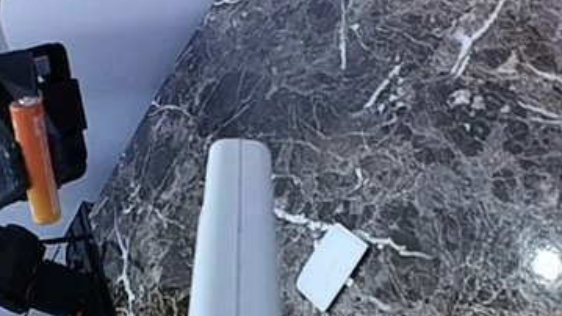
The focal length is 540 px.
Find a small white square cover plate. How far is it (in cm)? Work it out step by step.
Pixel: (337, 255)
Opposite edges: (309, 299), (352, 233)
Apparent size = sqrt((352 - 309)^2 + (299 - 233)^2) = 79 px
Real size ≈ 4.8 cm
Depth = focal length * real size / apparent size = 540 * 4.8 / 79 = 32.8 cm
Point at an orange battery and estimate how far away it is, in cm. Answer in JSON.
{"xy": [27, 113], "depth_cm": 15.4}
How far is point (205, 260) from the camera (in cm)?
10.1
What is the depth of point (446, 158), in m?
0.282
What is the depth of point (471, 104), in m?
0.278
